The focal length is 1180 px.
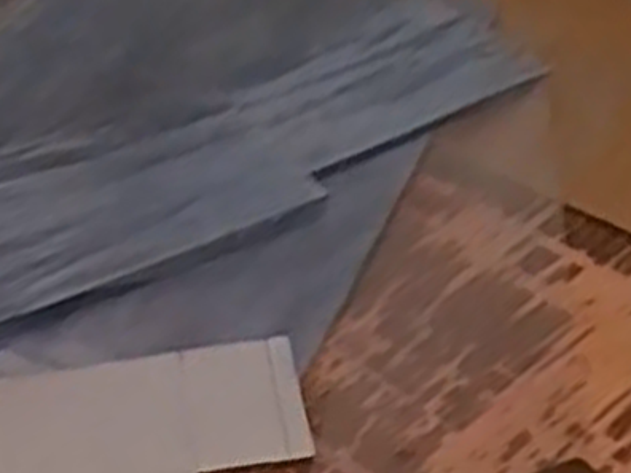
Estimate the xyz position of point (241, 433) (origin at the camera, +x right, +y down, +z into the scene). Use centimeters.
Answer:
(-3.0, 7.6, 45.6)

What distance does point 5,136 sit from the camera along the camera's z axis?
1.969 ft

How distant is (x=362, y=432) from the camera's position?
47.7cm

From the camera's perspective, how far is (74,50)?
67.1 centimetres

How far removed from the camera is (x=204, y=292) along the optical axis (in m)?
0.53

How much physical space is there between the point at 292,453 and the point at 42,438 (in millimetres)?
99

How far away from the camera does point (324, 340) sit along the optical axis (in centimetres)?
51.3

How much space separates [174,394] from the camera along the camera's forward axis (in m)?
0.47

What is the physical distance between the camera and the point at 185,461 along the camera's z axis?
1.465ft

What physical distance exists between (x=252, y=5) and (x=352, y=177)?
6.20 inches

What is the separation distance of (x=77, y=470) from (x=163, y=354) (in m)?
0.07

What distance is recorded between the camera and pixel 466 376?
0.51 m

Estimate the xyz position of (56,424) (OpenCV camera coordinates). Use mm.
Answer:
(-104, 75, 463)

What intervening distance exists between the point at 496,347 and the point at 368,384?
0.06 m

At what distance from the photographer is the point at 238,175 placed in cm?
57.8

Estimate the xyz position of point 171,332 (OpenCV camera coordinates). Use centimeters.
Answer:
(-6.4, 4.2, 50.9)
